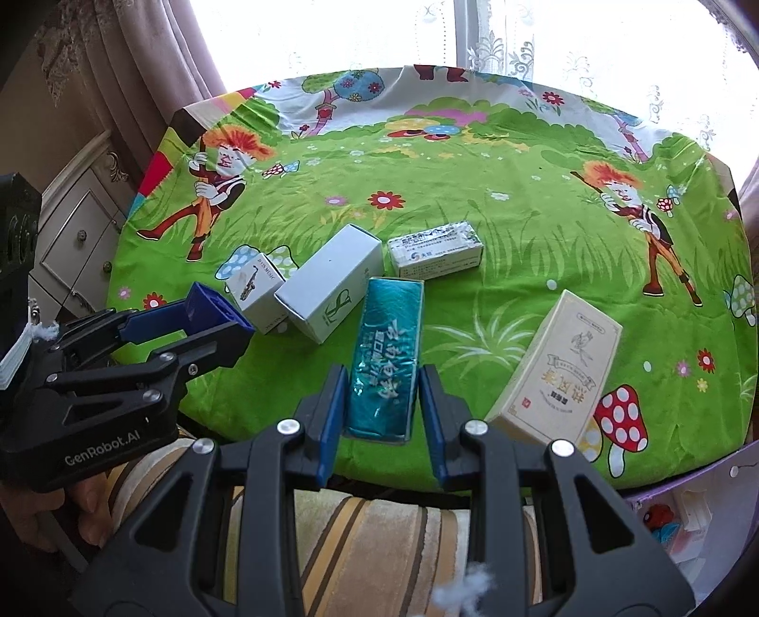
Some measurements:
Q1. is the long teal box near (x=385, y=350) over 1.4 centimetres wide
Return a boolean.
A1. true

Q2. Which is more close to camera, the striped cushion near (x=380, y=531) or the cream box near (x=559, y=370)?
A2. the striped cushion

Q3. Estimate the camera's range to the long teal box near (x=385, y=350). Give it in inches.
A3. 4.5 inches

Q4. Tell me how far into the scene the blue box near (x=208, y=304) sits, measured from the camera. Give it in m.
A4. 0.140 metres

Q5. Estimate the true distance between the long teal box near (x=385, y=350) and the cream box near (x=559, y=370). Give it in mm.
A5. 101 millimetres

